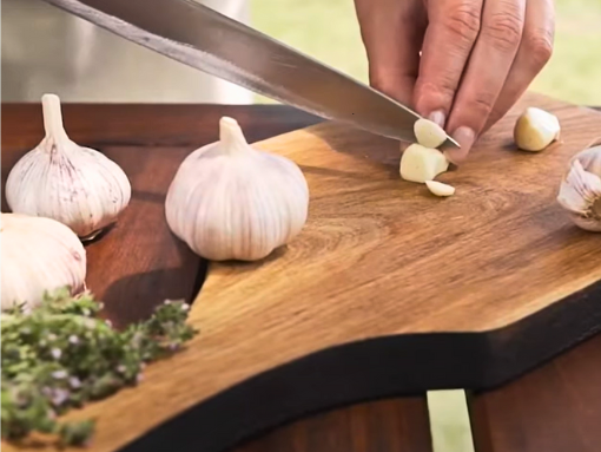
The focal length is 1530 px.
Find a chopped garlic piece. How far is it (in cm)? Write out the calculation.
Pixel: (422, 163)
Endpoints: (401, 165), (448, 161)
Apparent size = √((448 − 401)² + (165 − 161)²) = 47 px
Physical size ≈ 2.1 cm
Depth = focal length × physical size / apparent size = 1530 × 2.1 / 47 = 68.4 cm
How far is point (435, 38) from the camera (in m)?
0.70
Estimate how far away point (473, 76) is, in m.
0.70
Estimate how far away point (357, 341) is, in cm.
55.8
